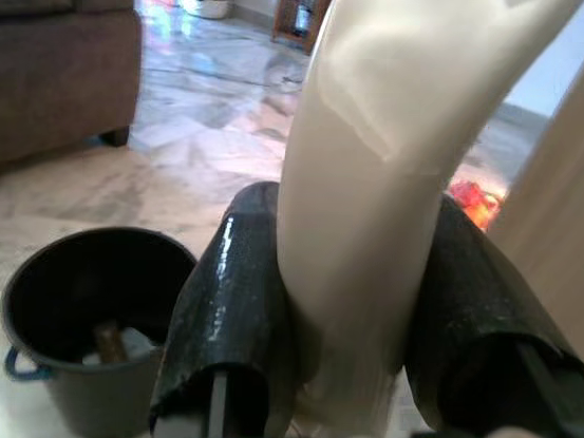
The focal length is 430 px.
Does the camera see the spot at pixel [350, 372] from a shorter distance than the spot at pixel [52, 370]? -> yes
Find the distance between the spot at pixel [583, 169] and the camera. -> That's 0.668 m.
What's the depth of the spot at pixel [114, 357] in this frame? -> It's roughly 0.839 m from the lens.
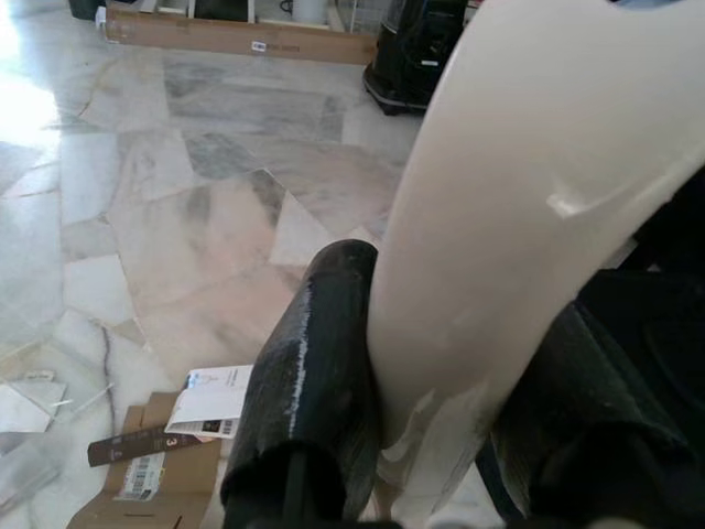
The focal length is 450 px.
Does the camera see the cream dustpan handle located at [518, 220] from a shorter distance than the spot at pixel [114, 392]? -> yes
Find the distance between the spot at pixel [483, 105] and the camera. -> That's 0.086 m.
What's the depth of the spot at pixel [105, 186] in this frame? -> It's roughly 1.135 m from the lens.
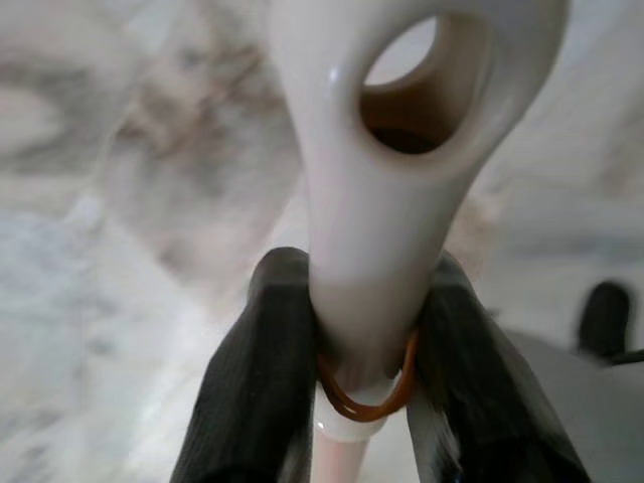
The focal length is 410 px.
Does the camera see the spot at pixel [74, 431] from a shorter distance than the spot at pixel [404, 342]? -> no
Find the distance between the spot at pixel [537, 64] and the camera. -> That's 0.089 m.
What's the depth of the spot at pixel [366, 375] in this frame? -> It's roughly 0.074 m from the lens.
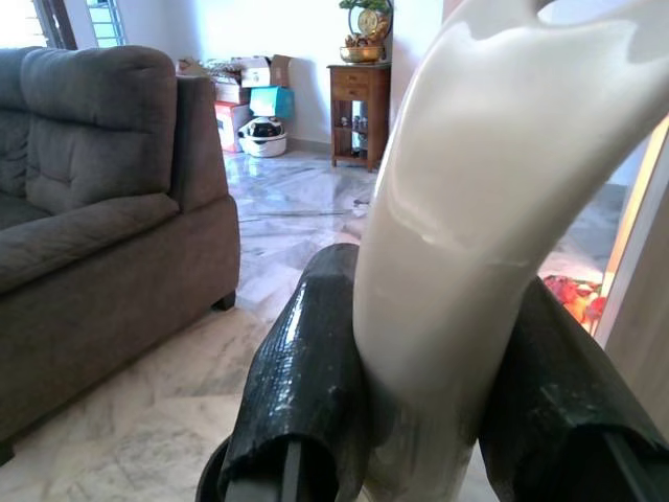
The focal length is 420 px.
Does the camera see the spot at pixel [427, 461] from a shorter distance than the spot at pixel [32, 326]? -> yes
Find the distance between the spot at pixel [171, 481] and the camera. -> That's 1.041 m.
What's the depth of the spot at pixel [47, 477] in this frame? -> It's roughly 1.058 m from the lens.
